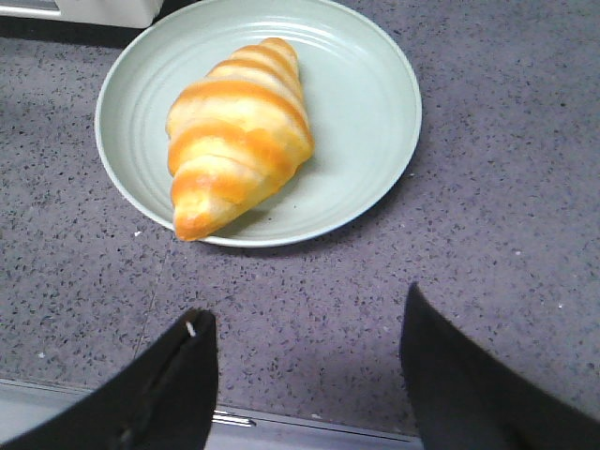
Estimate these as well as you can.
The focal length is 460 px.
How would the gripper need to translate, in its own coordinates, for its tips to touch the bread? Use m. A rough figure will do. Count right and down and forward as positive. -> (-0.03, -0.02, 0.14)
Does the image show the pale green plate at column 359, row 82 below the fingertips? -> no
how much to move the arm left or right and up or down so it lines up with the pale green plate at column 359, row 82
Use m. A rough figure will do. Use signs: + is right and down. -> (0.04, -0.04)
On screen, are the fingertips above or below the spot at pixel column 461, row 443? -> above
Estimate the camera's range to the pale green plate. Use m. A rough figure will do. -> 0.32
